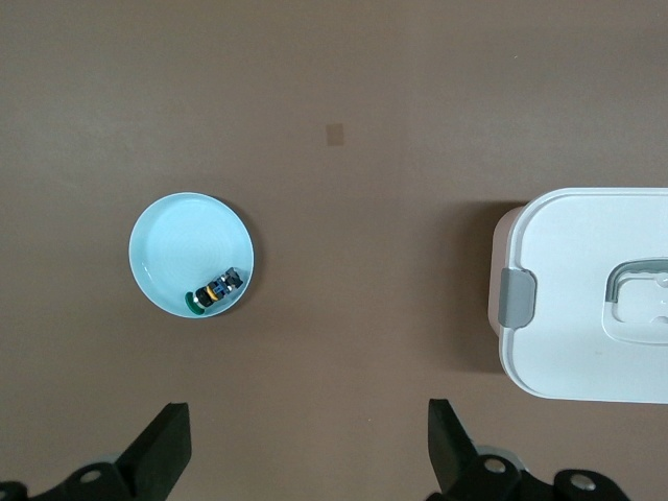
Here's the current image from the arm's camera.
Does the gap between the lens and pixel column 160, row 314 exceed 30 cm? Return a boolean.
true
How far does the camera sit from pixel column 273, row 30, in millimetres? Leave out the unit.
554
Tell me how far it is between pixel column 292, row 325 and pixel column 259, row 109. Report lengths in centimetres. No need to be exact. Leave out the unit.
32
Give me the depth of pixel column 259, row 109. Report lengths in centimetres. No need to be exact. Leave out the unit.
57
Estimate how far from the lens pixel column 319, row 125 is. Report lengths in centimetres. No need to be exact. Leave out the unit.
57
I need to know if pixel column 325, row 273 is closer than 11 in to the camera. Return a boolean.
false
